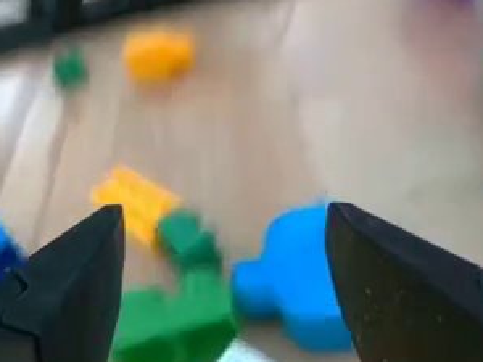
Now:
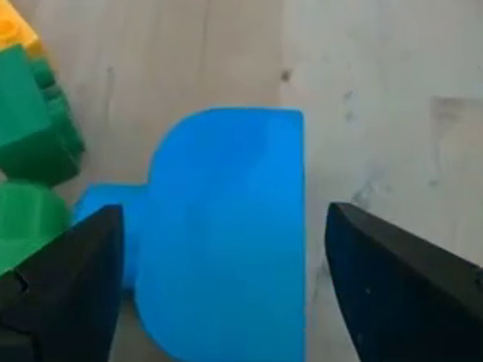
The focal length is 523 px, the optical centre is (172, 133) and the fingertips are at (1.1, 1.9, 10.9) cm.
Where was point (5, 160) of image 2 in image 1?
[185, 261]
